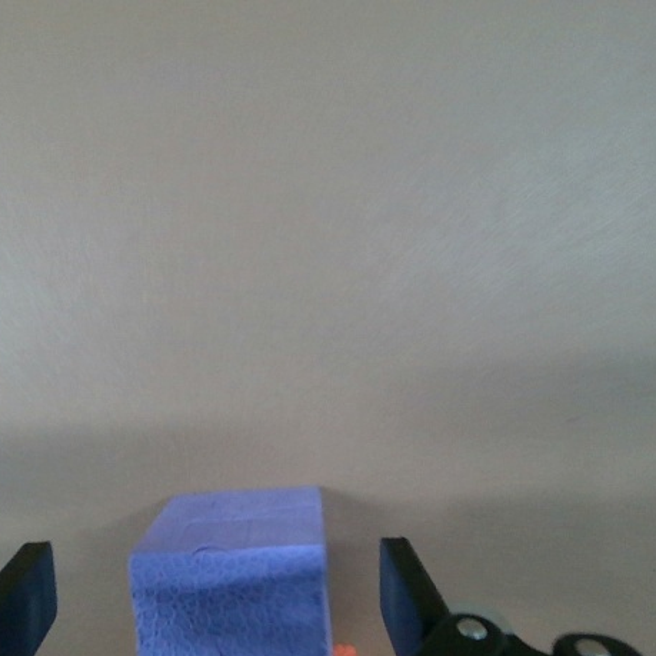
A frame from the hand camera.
Q1. What two moves in the plane perpendicular to the gripper's axis would put the TCP in line with the purple block at pixel <232, 586> in m? Format: JSON Count right and down as positive.
A1. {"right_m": 0.004, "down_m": 0.004}

